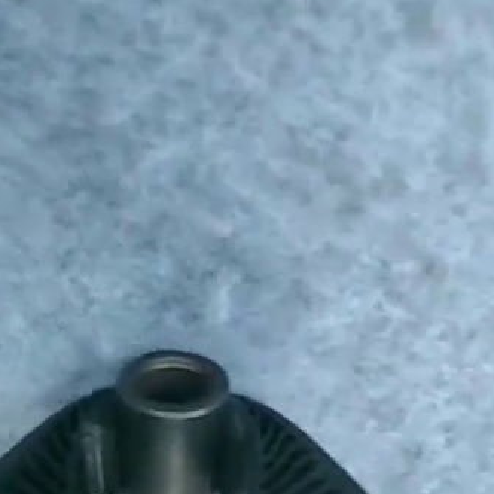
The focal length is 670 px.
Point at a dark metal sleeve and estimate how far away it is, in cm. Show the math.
Location: (164, 464)
Edges: (117, 457), (218, 463)
Apparent size = sqrt((218 - 117)^2 + (463 - 457)^2) = 101 px
Physical size: about 1.7 cm
Distance from the camera = focal length * physical size / apparent size = 670 * 1.7 / 101 = 11.3 cm
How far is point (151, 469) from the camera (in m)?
0.109
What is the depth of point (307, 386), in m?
0.120
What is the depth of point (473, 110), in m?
0.097
